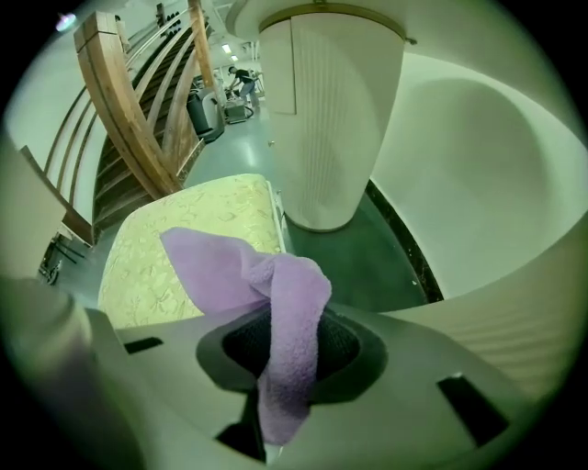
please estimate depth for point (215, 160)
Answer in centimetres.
approx. 118.2 cm
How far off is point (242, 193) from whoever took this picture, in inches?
approx. 7.3 in
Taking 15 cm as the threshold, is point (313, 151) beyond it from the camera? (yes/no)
yes
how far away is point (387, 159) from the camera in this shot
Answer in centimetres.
approx. 56.9 cm
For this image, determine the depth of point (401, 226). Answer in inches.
approx. 22.4 in
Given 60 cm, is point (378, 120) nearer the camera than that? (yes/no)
yes
